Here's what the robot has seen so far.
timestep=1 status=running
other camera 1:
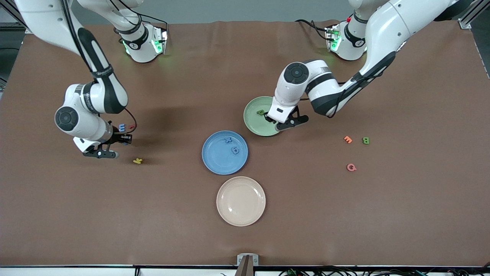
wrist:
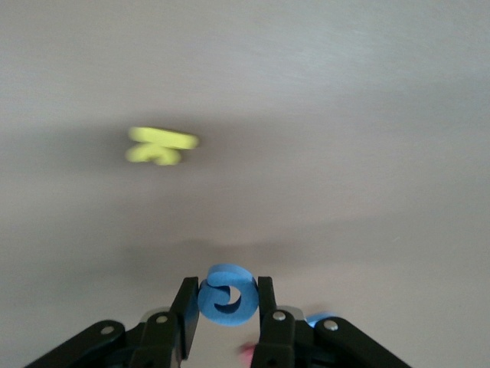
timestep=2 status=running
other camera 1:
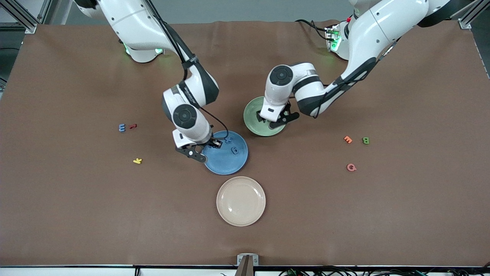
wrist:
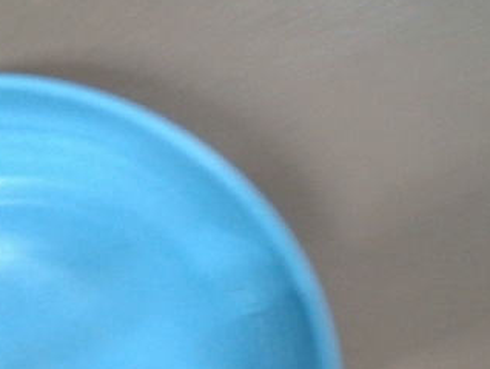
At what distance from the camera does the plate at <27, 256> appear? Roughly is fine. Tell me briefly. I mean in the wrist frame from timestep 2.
Depth: 8 inches.
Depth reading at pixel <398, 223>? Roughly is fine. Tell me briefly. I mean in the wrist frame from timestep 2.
Roughly 8 inches from the viewpoint.
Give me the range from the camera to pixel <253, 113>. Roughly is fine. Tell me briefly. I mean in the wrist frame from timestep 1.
Roughly 7 inches from the viewpoint.
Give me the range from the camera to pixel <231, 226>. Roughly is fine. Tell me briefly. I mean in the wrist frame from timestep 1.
I'd estimate 8 inches.
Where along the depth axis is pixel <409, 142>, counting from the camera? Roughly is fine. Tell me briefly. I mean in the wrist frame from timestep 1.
Looks like 8 inches.
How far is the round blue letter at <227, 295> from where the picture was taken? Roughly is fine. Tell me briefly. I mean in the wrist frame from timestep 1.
7 inches, roughly.
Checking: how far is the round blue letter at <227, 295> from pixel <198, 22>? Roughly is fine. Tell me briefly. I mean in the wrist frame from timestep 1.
My estimate is 6 inches.
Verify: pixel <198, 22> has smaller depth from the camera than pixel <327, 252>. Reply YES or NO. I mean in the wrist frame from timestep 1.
YES
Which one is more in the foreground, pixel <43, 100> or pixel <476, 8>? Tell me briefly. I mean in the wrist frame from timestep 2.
Looks like pixel <43, 100>.
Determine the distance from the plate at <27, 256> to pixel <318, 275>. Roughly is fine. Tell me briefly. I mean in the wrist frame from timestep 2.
Best guess: 4 inches.
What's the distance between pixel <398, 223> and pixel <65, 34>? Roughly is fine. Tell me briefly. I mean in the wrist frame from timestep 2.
Approximately 5 inches.
